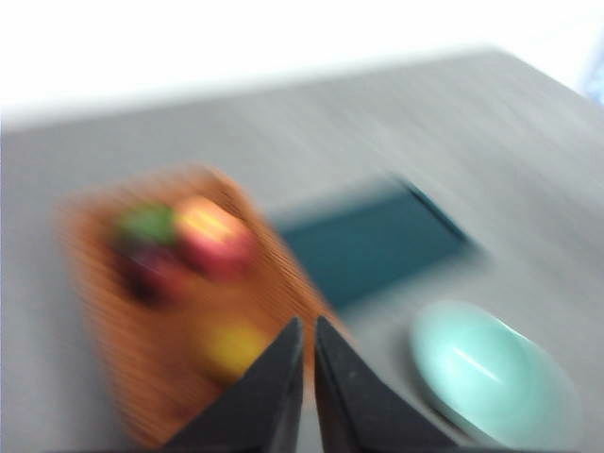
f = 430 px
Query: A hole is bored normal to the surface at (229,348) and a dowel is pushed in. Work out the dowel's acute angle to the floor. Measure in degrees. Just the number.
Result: 76
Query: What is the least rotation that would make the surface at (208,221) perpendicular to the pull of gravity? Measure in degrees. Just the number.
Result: 6
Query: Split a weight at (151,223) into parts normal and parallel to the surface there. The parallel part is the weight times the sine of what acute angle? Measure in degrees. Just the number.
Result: 8
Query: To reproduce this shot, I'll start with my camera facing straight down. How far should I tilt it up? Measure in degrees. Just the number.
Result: 44
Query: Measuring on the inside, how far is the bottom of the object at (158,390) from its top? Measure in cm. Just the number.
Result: 5.7
